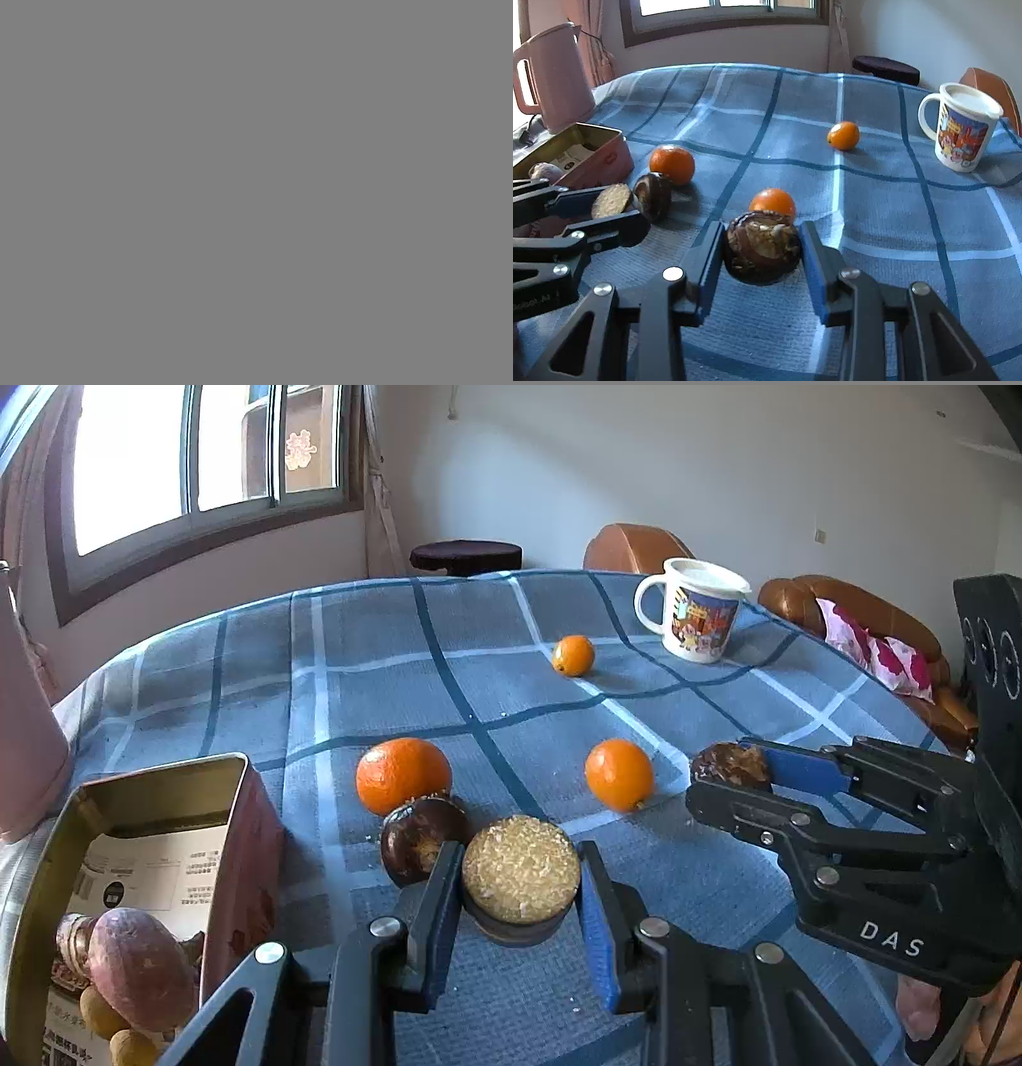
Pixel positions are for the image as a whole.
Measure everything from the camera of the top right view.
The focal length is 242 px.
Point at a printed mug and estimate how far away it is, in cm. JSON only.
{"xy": [962, 129], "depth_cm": 20.9}
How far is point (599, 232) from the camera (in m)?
0.107
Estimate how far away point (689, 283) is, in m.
0.074
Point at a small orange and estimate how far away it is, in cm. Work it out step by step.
Position in the image: (842, 135)
Edge pixels: (830, 128), (858, 142)
Apparent size = √((858 - 830)² + (142 - 128)²) = 31 px
Real size ≈ 3.7 cm
Depth = focal length × real size / apparent size = 242 × 3.7 / 31 = 28.9 cm
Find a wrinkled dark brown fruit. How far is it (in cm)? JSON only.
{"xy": [761, 252], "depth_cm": 10.1}
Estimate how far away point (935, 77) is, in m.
1.725
